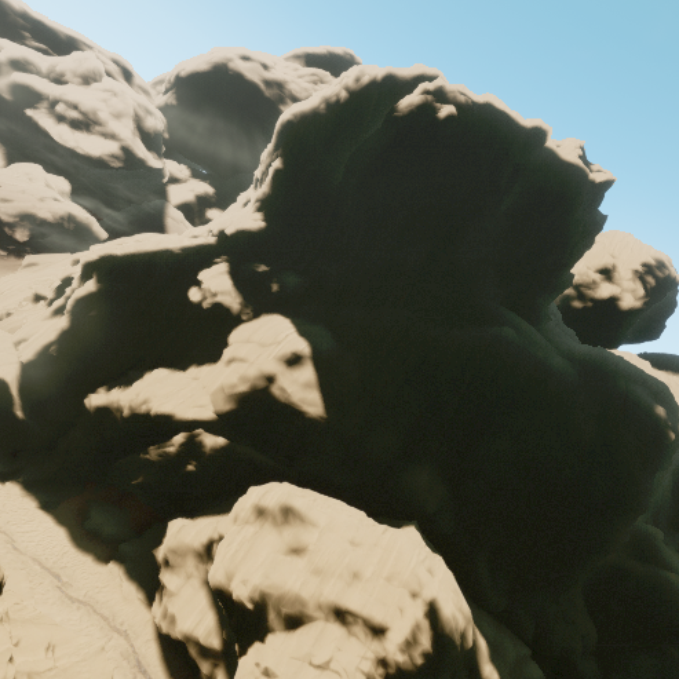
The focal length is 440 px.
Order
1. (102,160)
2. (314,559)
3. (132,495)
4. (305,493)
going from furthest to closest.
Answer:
(102,160), (132,495), (305,493), (314,559)

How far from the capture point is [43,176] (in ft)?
229

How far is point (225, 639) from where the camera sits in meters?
25.7

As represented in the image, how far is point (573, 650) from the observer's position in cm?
3203

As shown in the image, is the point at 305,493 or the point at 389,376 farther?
the point at 389,376

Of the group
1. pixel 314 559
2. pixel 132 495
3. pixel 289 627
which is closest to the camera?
pixel 289 627

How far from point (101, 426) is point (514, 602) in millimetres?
32748

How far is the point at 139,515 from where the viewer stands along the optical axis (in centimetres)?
3530

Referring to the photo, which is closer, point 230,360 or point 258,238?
point 230,360

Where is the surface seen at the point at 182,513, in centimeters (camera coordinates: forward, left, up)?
(3089, 1012, -1125)

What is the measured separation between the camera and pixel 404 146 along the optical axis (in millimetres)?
34608

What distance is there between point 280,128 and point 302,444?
90.5ft

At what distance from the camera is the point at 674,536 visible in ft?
145

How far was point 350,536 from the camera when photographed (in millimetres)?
25404

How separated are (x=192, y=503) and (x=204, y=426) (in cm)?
516

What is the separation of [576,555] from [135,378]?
3610 centimetres

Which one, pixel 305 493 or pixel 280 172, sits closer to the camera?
pixel 305 493

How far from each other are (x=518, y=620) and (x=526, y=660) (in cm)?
294

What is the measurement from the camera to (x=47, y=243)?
219 ft

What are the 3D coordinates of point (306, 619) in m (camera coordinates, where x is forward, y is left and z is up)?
(22.38, 1.44, -13.35)

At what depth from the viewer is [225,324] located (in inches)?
1458

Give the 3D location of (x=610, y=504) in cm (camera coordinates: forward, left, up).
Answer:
(3164, -2013, -1210)

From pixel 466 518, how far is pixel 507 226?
27.2 metres
